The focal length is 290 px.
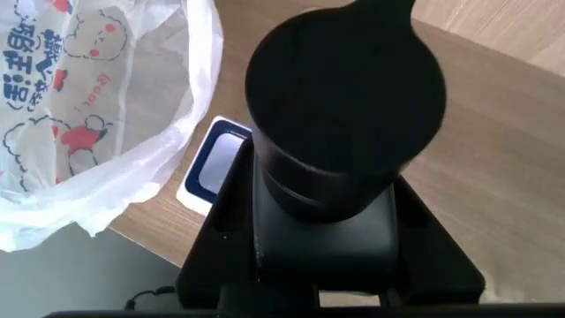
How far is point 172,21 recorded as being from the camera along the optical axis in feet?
1.37

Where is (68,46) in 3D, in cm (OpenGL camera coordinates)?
(-28.8, 14.8, -38.0)

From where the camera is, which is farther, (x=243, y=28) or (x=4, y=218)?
(x=243, y=28)

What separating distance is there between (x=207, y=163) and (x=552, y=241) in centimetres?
43.3

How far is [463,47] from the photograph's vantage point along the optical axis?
0.43 m

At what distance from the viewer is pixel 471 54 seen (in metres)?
0.42

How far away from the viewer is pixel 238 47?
429 millimetres

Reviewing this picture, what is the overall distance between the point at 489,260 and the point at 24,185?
56.9 cm

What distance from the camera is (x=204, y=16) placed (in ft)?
1.00

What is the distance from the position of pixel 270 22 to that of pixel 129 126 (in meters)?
0.26

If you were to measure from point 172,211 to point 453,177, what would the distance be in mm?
368

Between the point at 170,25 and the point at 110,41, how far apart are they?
9.0 centimetres

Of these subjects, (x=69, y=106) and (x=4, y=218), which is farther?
(x=69, y=106)

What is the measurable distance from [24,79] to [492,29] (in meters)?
0.61

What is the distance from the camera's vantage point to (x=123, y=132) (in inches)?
15.29

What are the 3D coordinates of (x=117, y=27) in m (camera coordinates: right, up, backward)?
(-0.237, 0.185, -0.409)

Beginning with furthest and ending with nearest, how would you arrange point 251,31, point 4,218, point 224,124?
point 251,31 > point 224,124 > point 4,218

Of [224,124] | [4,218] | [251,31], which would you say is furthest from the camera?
[251,31]

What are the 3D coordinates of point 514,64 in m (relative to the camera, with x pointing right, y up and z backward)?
(0.343, 0.135, -0.419)

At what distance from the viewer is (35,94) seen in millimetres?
347

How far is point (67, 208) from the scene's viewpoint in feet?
0.78

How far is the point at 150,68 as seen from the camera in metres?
0.41
